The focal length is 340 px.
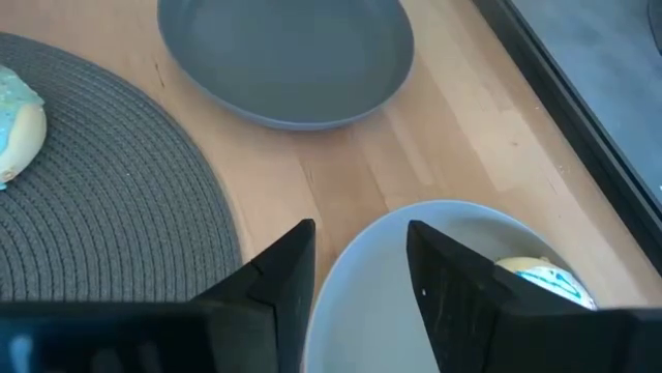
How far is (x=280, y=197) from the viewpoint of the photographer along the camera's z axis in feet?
0.707

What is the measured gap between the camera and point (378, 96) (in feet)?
0.844

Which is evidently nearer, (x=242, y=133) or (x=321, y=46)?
(x=242, y=133)

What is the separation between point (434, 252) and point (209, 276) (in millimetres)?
144

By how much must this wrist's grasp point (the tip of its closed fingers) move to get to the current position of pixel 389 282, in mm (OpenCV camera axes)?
(24, 40, 96)

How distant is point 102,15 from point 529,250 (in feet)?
1.127

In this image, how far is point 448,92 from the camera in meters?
0.286

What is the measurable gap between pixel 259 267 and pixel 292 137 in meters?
0.172

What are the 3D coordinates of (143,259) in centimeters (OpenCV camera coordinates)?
(-10.4, 4.0, 18.2)

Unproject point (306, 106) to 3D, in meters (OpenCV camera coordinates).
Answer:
(-0.019, -0.058, 0.244)

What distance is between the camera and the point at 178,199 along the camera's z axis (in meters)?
0.199

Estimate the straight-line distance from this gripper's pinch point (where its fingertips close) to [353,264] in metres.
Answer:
0.088

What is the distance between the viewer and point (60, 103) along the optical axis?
0.207 m

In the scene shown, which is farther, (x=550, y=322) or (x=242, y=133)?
(x=242, y=133)

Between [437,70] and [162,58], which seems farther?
[437,70]

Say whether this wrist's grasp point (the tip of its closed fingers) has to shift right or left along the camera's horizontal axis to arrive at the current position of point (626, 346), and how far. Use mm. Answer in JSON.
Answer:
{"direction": "right", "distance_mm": 21}

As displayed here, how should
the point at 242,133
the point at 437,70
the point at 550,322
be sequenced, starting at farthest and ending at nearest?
1. the point at 437,70
2. the point at 242,133
3. the point at 550,322

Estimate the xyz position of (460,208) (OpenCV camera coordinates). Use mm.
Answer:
(86, 15, 224)

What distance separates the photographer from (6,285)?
164 mm

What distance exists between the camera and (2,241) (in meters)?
0.171

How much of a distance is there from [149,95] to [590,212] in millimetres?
343

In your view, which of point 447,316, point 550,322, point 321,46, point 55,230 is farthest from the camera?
point 321,46

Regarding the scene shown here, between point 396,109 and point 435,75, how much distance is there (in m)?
0.059

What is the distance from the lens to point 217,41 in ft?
0.821

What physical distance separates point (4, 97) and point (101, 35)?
8.4 centimetres

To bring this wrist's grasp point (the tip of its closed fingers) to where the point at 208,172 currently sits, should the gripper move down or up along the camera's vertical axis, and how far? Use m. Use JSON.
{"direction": "up", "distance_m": 0.027}

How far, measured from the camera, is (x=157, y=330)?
35mm
